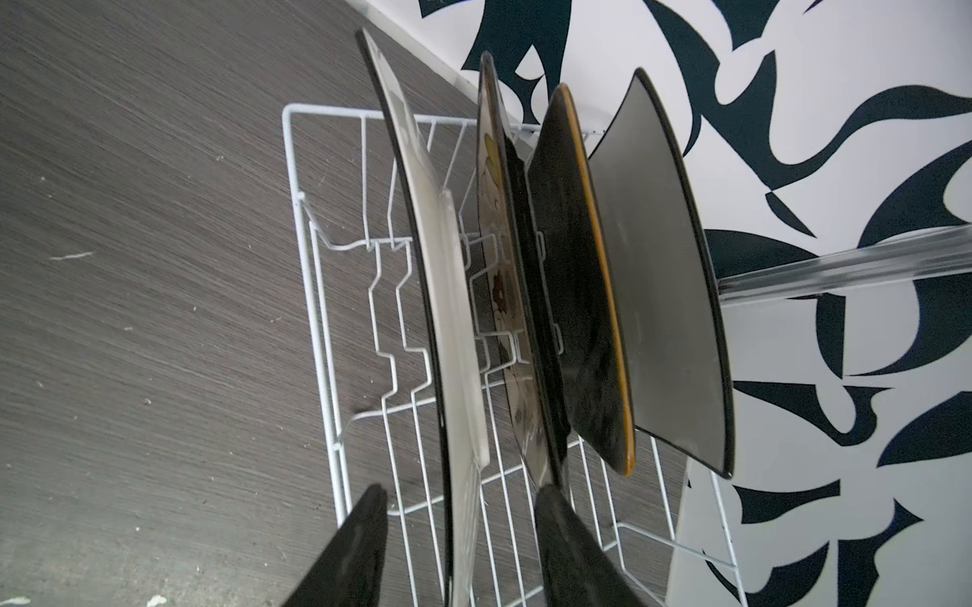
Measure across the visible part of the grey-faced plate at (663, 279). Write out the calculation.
True size ≈ 20.7 cm
Opposite edges: (628, 89), (693, 457)
Apparent size = √((693 − 628)² + (457 − 89)²) = 374 px
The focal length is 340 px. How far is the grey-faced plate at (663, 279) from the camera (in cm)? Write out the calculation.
Depth = focal length × true size ÷ apparent size = 340 × 20.7 ÷ 374 = 18.8 cm
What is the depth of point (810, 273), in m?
0.471
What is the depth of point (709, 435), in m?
0.181
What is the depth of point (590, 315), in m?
0.188
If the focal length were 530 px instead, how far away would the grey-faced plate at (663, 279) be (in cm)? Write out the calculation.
Depth = focal length × true size ÷ apparent size = 530 × 20.7 ÷ 374 = 29.3 cm
